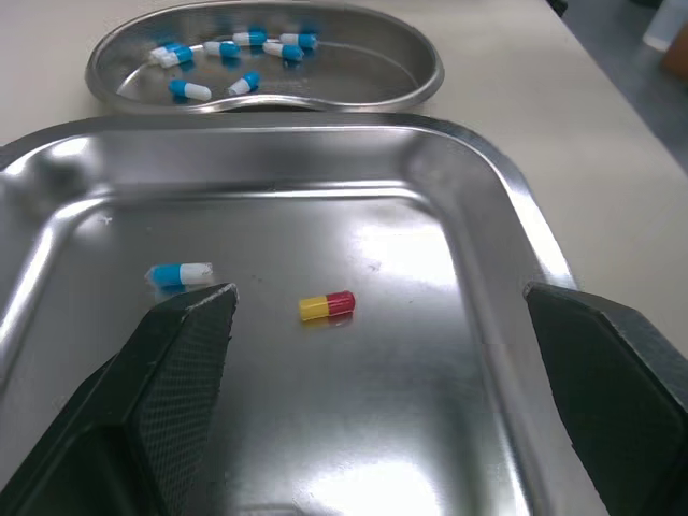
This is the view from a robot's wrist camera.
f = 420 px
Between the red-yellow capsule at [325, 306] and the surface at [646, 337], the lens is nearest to the surface at [646, 337].
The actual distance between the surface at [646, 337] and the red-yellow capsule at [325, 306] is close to 3.8 inches.
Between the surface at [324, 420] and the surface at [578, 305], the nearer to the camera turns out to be the surface at [578, 305].
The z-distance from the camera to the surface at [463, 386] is 5.3 inches.
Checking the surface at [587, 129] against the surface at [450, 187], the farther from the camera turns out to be the surface at [587, 129].
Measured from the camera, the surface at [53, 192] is 6.6 inches away.
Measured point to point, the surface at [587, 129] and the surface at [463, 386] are 6.5 inches apart.
